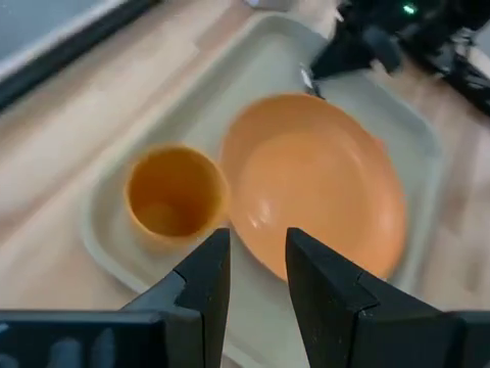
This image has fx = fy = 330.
(1) my fingertips and the cup near 170,194: how far apart (centimeters)? Round it.
Solution: 22 cm away.
